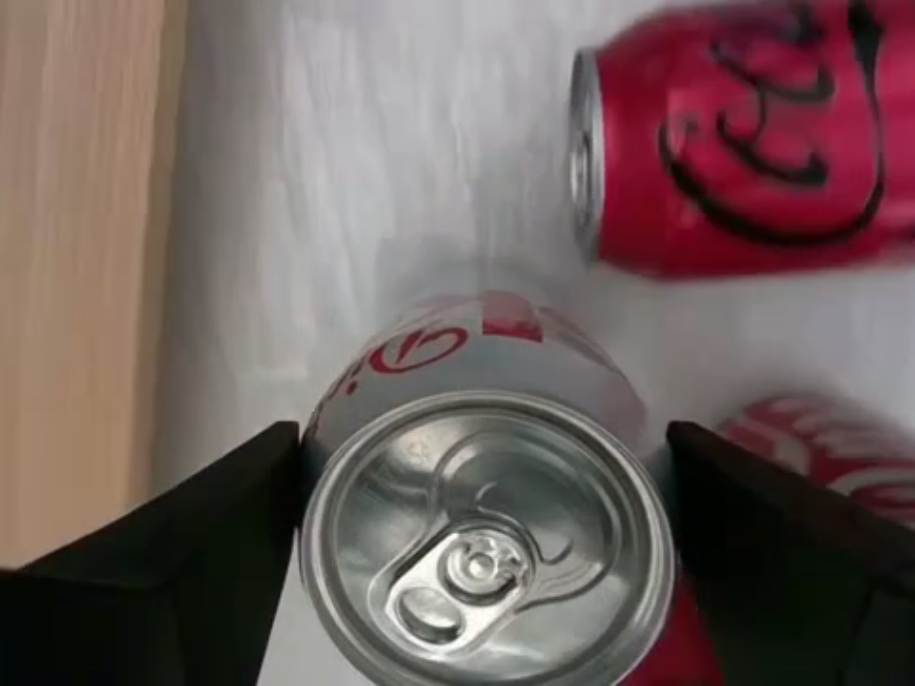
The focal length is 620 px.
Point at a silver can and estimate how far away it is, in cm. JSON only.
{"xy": [490, 551], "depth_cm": 8.5}
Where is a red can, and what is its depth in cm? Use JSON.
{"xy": [786, 145], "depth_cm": 12.3}
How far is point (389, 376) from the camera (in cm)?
9.4
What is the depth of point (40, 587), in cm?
4.4
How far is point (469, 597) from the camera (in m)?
0.087
